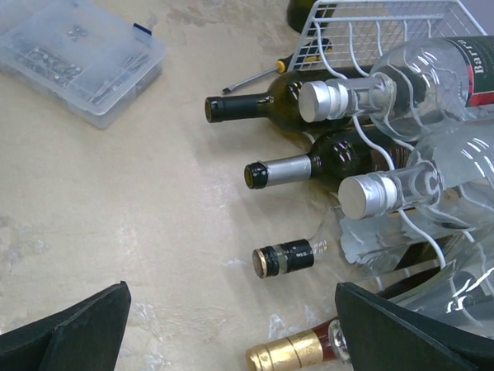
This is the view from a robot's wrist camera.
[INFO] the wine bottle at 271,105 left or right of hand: right
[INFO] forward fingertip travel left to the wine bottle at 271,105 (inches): 12.0
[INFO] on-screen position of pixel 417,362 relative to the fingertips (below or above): below
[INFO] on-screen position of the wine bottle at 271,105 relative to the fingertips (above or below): above
